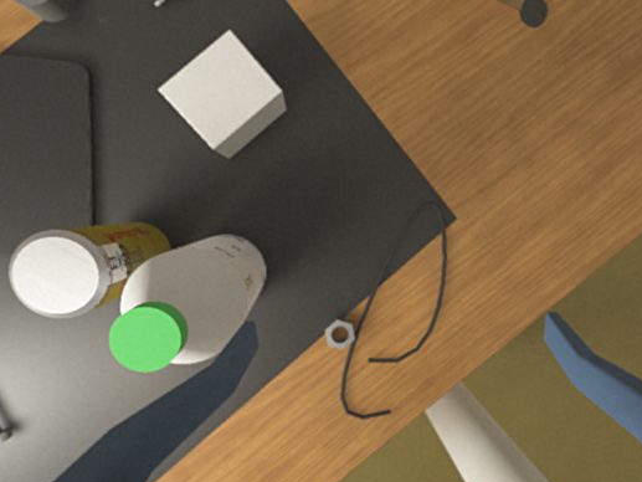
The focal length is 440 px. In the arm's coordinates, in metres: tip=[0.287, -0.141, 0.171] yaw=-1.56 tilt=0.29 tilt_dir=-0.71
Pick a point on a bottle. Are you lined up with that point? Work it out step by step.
Bottle: at (191, 301)
Where the gripper would land: (344, 255)
Gap right in the image: about -0.094 m
Gap up in the image: about 0.001 m
Image right, in the arm's axes = (cos(yaw), sin(yaw)) = (cos(-1.56), sin(-1.56)) = (0.011, -1.000)
Image up, in the arm's axes = (-sin(yaw), cos(yaw)) = (1.000, 0.011)
Move = gap right * image right + gap up * image up = -0.094 * (0.011, -1.000) + 0.001 * (1.000, 0.011) = (0.000, 0.094) m
Target = tip + move = (0.287, -0.141) + (0.000, 0.094) = (0.287, -0.047) m
Length of the move = sqrt(0.000^2 + 0.094^2) = 0.094 m
Lined up (within 0.02 m)? 0.094 >= 0.02, so no
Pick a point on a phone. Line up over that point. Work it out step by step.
Phone: at (39, 148)
Where the gripper would land: (344, 255)
Gap right in the image: about -0.244 m
Gap up in the image: about 0.102 m
Image right, in the arm's axes = (cos(yaw), sin(yaw)) = (cos(-1.56), sin(-1.56)) = (0.011, -1.000)
Image up, in the arm's axes = (-sin(yaw), cos(yaw)) = (1.000, 0.011)
Move = gap right * image right + gap up * image up = -0.244 * (0.011, -1.000) + 0.102 * (1.000, 0.011) = (0.099, 0.245) m
Target = tip + move = (0.287, -0.141) + (0.099, 0.245) = (0.386, 0.104) m
Length of the move = sqrt(0.099^2 + 0.245^2) = 0.264 m
Lined up before the move (within 0.02 m)? 0.264 >= 0.02, so no
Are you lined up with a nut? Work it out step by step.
Nut: at (345, 338)
Where the gripper would land: (344, 255)
Gap right in the image: about -0.003 m
Gap up in the image: about -0.079 m
Image right, in the arm's axes = (cos(yaw), sin(yaw)) = (cos(-1.56), sin(-1.56)) = (0.011, -1.000)
Image up, in the arm's axes = (-sin(yaw), cos(yaw)) = (1.000, 0.011)
Move = gap right * image right + gap up * image up = -0.003 * (0.011, -1.000) + (-0.079) * (1.000, 0.011) = (-0.079, 0.002) m
Target = tip + move = (0.287, -0.141) + (-0.079, 0.002) = (0.208, -0.139) m
Length of the move = sqrt((-0.079)^2 + 0.002^2) = 0.079 m
Lined up (within 0.02 m)? 0.079 >= 0.02, so no
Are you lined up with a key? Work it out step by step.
Key: at (527, 9)
Where the gripper would land: (344, 255)
Gap right in the image: about 0.184 m
Gap up in the image: about 0.227 m
Image right, in the arm's axes = (cos(yaw), sin(yaw)) = (cos(-1.56), sin(-1.56)) = (0.011, -1.000)
Image up, in the arm's axes = (-sin(yaw), cos(yaw)) = (1.000, 0.011)
Move = gap right * image right + gap up * image up = 0.184 * (0.011, -1.000) + 0.227 * (1.000, 0.011) = (0.229, -0.182) m
Target = tip + move = (0.287, -0.141) + (0.229, -0.182) = (0.516, -0.323) m
Length of the move = sqrt(0.229^2 + (-0.182)^2) = 0.293 m
Lined up (within 0.02 m)? 0.293 >= 0.02, so no
